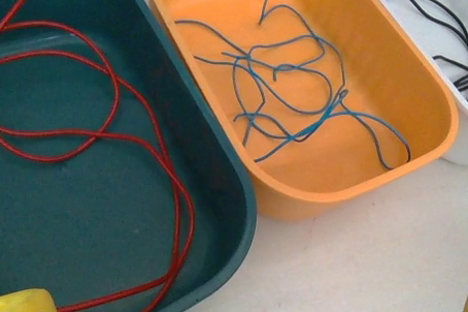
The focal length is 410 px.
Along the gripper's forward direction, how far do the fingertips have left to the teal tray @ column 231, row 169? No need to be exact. Roughly 12 centimetres.
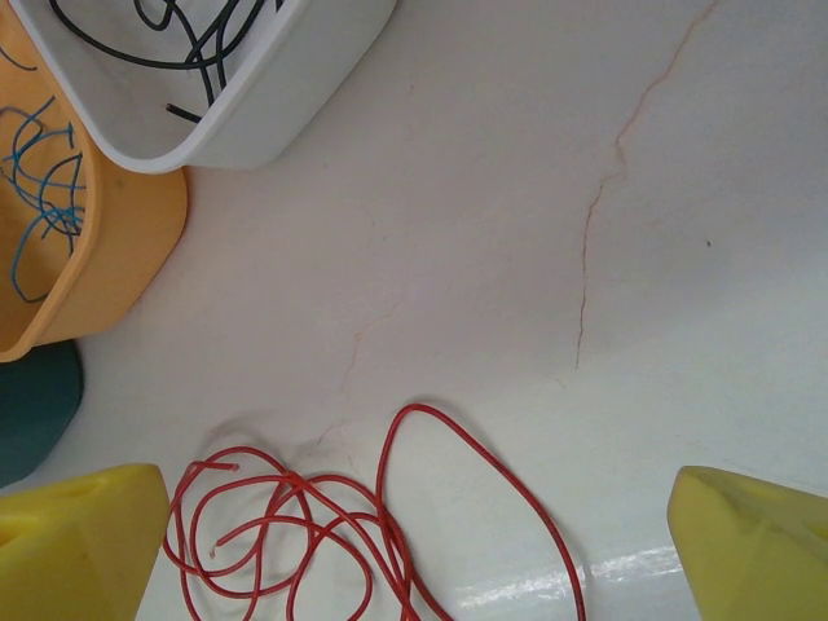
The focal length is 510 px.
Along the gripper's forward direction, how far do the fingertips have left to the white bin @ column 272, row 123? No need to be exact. Roughly 16 centimetres.
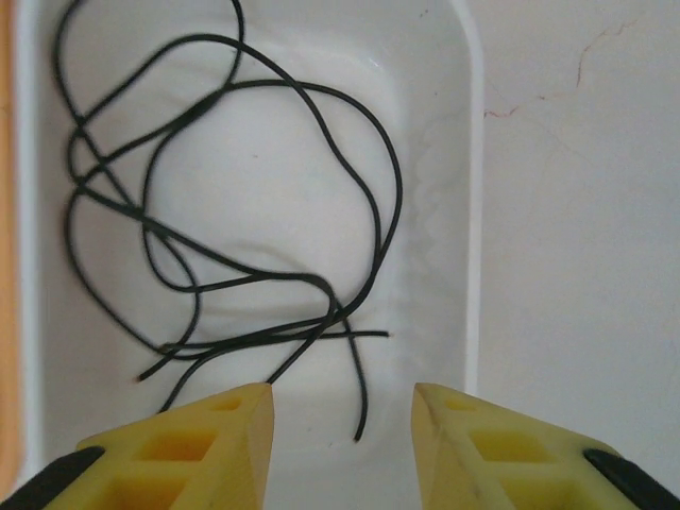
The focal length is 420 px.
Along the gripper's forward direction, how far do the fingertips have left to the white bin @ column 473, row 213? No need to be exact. Roughly 9 centimetres.
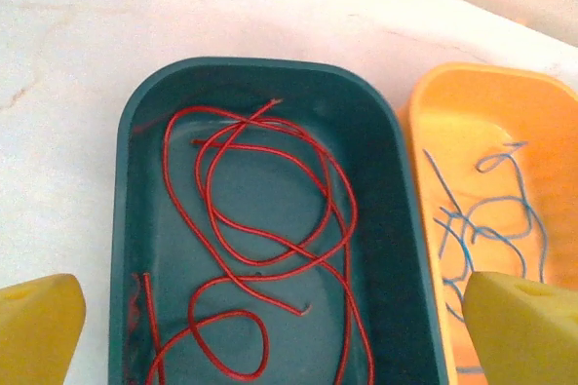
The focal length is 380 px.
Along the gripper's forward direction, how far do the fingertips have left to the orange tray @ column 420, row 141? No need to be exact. Roughly 15 centimetres.
